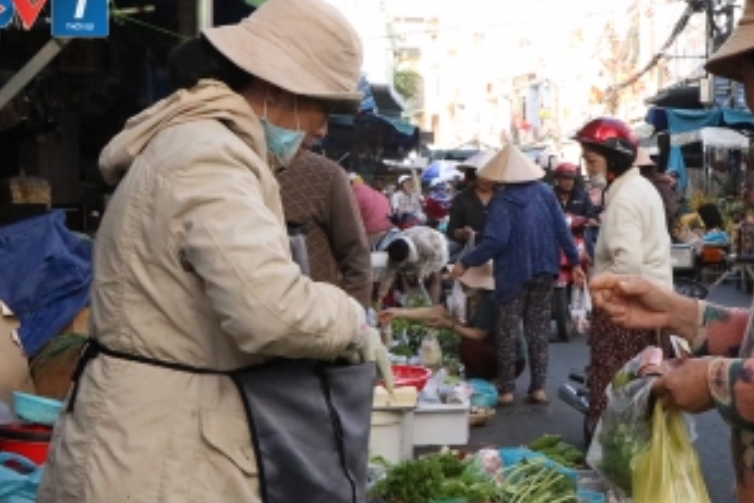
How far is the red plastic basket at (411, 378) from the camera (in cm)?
751.6
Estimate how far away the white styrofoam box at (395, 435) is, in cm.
626.8
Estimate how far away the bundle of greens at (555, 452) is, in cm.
712.5
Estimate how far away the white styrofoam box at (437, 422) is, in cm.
689.5
